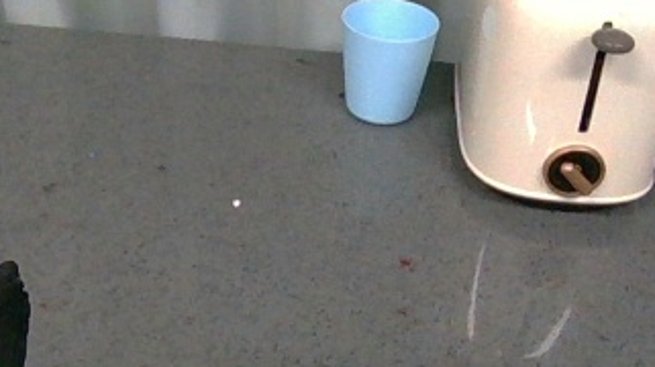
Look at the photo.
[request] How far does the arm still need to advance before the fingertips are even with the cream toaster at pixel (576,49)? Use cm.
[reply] 37.3
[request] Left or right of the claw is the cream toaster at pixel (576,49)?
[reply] right
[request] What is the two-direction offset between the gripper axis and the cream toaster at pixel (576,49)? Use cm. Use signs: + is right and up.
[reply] [16.8, -14.0]
